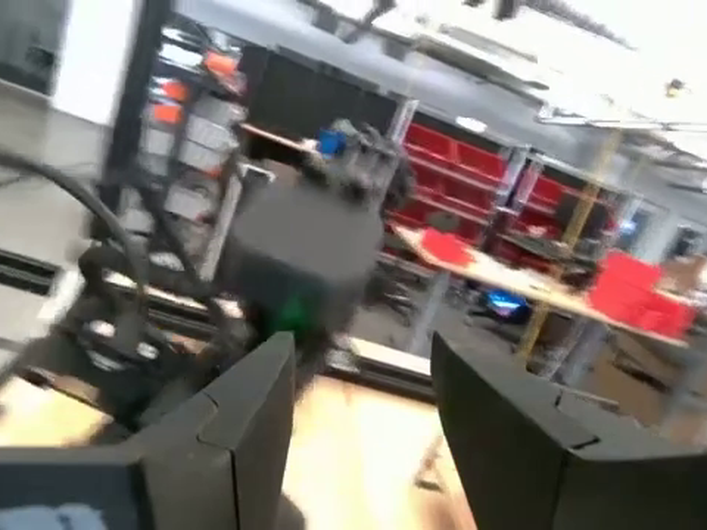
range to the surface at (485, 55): 4.59 m
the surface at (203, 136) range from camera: 2.57 m
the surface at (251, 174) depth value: 2.43 m
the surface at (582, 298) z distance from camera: 3.02 m
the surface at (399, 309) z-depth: 3.73 m
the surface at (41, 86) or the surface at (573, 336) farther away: the surface at (41, 86)
